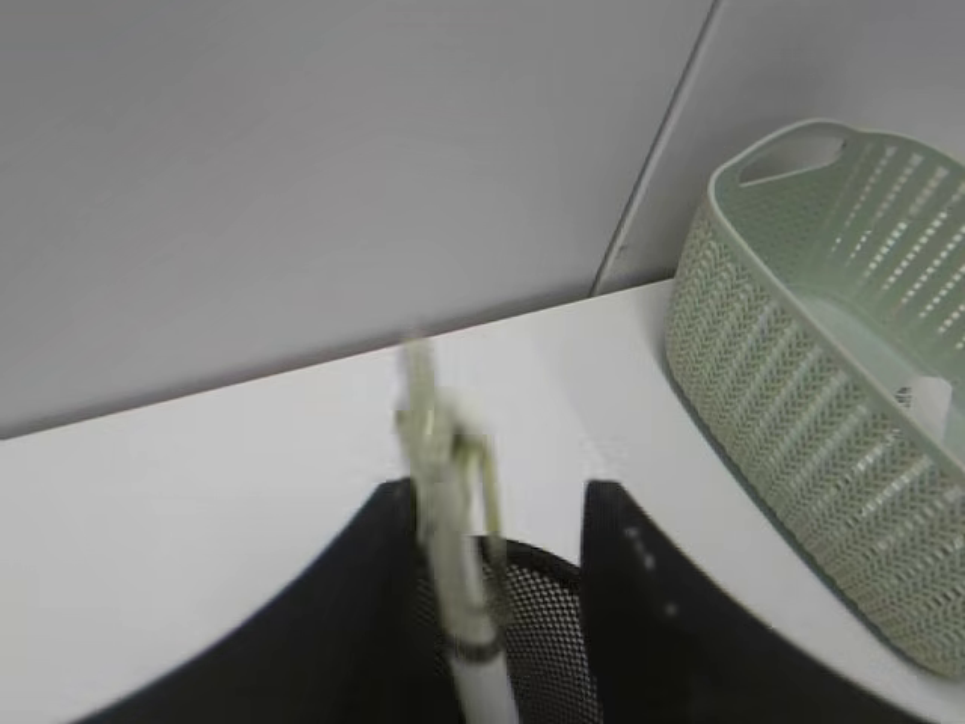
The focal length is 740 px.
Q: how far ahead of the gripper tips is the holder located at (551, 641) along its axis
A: 3.4 centimetres
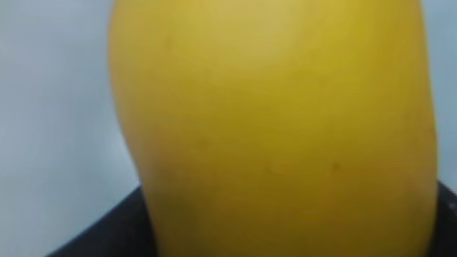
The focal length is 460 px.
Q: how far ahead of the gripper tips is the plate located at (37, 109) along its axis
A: 6.6 centimetres
